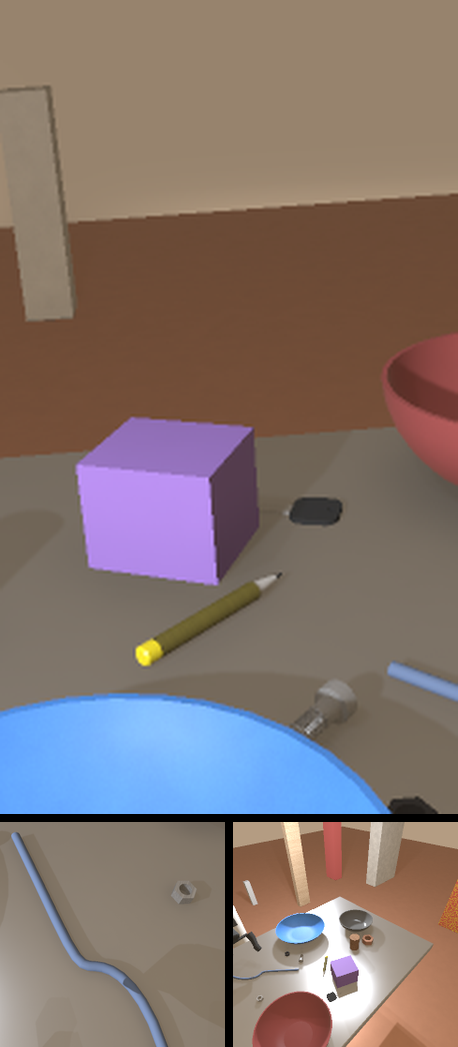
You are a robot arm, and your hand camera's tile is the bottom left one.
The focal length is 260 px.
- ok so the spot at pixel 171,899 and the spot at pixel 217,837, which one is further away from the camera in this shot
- the spot at pixel 217,837
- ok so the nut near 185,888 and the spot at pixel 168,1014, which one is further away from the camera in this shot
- the nut near 185,888
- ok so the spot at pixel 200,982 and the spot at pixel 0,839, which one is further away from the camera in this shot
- the spot at pixel 0,839
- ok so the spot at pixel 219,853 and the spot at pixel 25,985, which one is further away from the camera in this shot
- the spot at pixel 219,853
